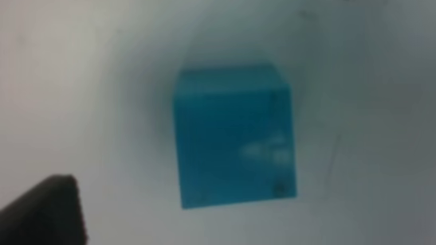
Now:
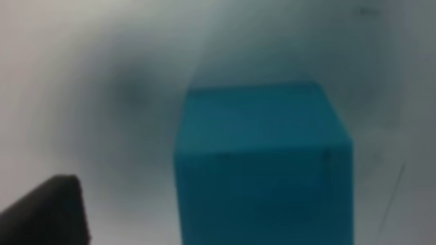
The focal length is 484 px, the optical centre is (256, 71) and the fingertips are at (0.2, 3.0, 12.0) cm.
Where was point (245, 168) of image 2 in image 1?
[222, 107]
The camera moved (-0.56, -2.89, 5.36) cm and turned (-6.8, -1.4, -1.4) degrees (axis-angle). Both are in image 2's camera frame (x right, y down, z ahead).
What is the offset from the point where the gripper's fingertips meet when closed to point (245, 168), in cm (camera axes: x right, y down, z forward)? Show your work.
Same point in image 1: (222, 107)
Lens distortion: small
With the camera's turn undone = (222, 107) rotated by (6.8, 1.4, 1.4) degrees = (234, 49)
Parallax in y = 49 - 168 = -119 px
Pixels from centre = 49 - 71 = -22 px
Depth = (focal length · move down - pixels from centre · move ahead) / parallax = (484 · (-2.89) - (-22) · 5.36) / (-119) = (-1398.76 - (-117.92)) / (-119) = -1280.84 / (-119) = 10.8 cm
Right of the camera = (x - centre x) · depth / focal length = (245 - 256) · 10.8 / 484 = -0.2 cm
Down from the camera = (y - centre y) · depth / focal length = (168 - 71) · 10.8 / 484 = 2.2 cm
From the fingertips = (right, down, depth) - fingertips = (-0.2, 2.2, 10.8) - (0.2, 3.0, 12.0) = (-0.4, -0.8, -1.2) cm
Between the fingers? maybe
